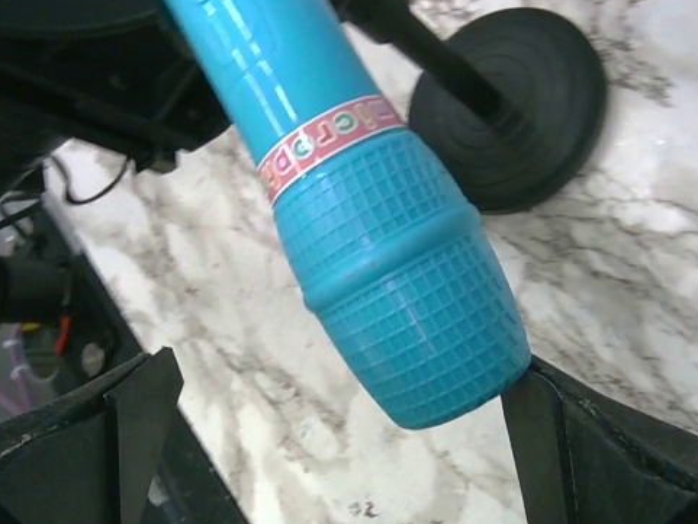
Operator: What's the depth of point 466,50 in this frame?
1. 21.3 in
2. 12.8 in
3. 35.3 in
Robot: 2
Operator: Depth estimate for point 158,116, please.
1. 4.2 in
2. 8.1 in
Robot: 2
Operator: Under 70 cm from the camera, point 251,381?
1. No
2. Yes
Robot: 2
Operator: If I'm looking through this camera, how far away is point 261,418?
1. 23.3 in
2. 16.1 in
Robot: 2
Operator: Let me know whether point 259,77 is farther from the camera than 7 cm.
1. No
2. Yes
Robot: 2
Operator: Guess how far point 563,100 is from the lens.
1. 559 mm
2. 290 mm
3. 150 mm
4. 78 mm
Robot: 2
